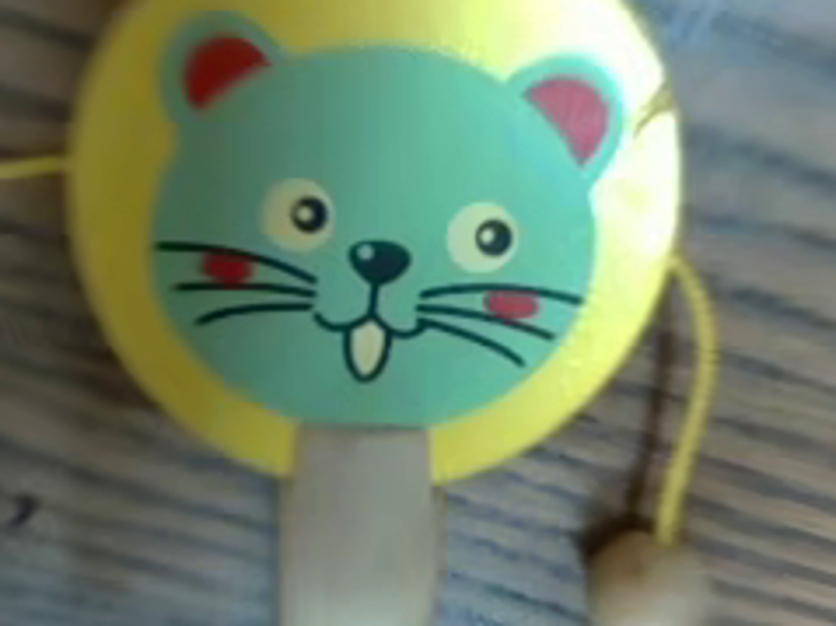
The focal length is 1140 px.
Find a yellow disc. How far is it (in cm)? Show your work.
Location: (379, 124)
Endpoints: (71, 173), (676, 173)
Size in pixels = 676 - 71 = 605 px
Physical size ≈ 5.0 cm
Distance = focal length * physical size / size in pixels = 1140 * 5.0 / 605 = 9.4 cm
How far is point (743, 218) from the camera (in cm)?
10.3
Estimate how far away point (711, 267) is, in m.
0.105
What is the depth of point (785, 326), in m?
0.106
